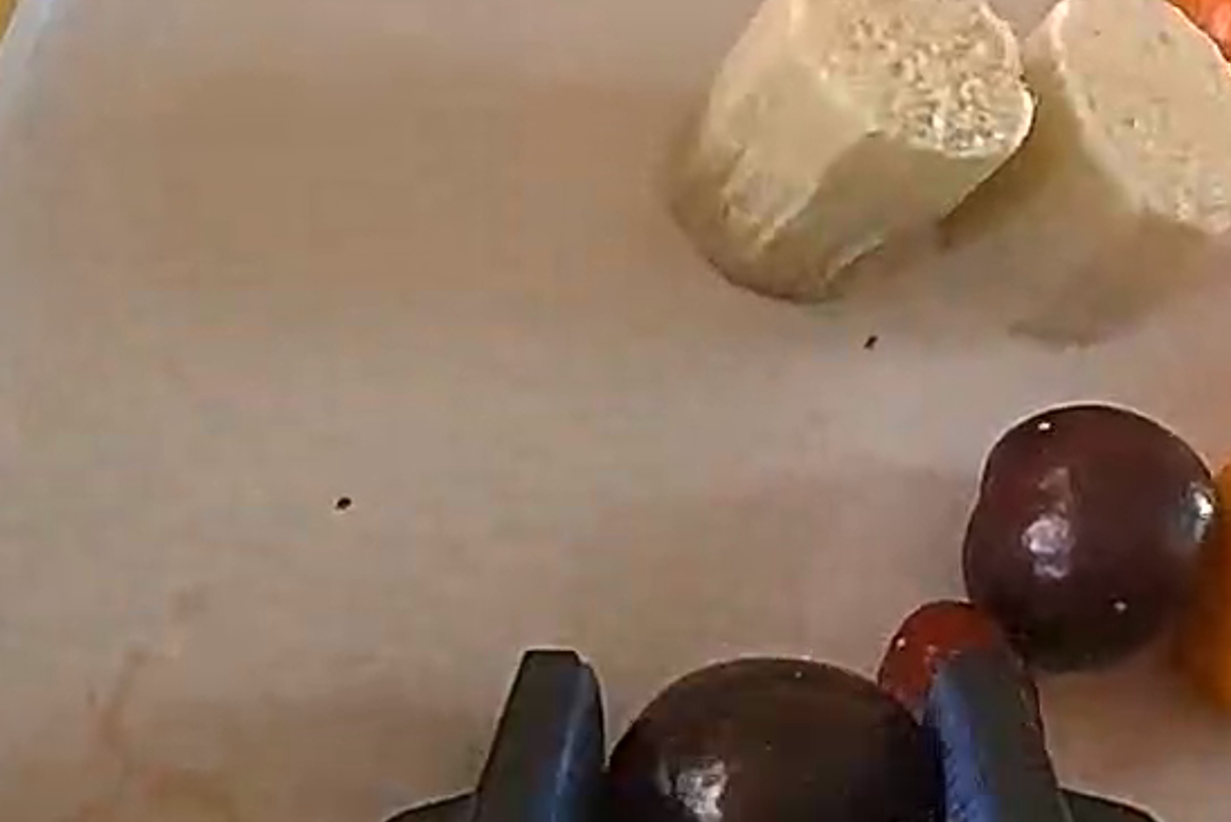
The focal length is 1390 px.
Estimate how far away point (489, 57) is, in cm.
15.6
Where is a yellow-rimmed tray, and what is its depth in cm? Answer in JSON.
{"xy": [208, 332], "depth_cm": 12.8}
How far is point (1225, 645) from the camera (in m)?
0.148
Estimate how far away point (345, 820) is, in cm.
11.6
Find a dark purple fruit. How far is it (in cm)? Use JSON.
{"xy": [1094, 505], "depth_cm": 14.1}
